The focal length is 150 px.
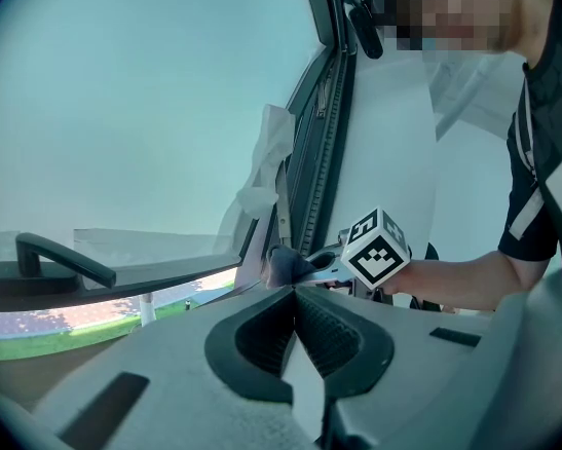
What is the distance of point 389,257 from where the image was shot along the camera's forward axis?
16.1 cm

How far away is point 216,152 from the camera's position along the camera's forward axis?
255 millimetres

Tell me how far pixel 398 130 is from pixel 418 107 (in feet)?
0.398

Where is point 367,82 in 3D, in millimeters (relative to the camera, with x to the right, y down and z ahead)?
(272, -454, 334)

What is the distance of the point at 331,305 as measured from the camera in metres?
0.080

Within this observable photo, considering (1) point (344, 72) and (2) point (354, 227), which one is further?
(1) point (344, 72)

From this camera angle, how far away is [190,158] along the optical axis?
0.718ft

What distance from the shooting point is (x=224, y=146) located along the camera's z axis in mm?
264

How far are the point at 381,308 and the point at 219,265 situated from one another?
337 mm

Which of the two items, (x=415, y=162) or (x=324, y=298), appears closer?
(x=324, y=298)

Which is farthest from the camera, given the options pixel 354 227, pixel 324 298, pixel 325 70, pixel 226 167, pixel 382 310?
pixel 325 70

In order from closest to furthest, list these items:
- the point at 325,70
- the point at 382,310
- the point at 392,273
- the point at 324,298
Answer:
the point at 382,310 → the point at 324,298 → the point at 392,273 → the point at 325,70

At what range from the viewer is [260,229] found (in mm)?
411

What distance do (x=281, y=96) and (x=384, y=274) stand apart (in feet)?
1.450

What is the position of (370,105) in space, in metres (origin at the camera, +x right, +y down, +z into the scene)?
(0.261, -0.351, 0.336)

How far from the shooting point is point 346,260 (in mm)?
181

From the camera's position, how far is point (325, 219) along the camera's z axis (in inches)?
14.95

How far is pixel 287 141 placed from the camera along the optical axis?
0.322 m

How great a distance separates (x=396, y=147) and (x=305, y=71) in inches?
13.84

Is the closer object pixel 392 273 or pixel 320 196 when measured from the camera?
pixel 392 273

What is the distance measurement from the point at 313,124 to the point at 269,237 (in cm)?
33.2

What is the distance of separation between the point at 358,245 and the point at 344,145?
12.69 inches

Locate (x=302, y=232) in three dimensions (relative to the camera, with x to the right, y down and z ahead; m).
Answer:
(0.050, 0.018, 0.356)
